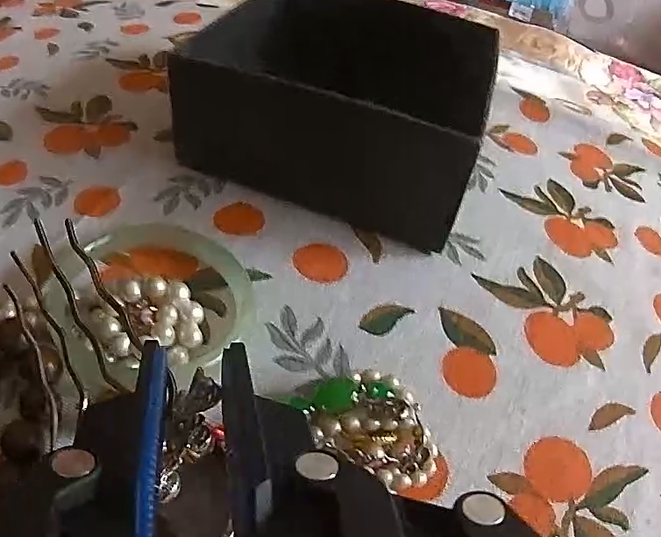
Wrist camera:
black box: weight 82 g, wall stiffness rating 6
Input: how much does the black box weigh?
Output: 82 g
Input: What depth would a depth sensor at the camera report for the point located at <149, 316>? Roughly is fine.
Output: 17 centimeters.
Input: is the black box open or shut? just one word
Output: open
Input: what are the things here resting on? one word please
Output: tablecloth
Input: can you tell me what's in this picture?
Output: a gripper is over some pearly and beaded jewelry and a pale green ring on a fruit-print tablecloth, with an open black box behind them.
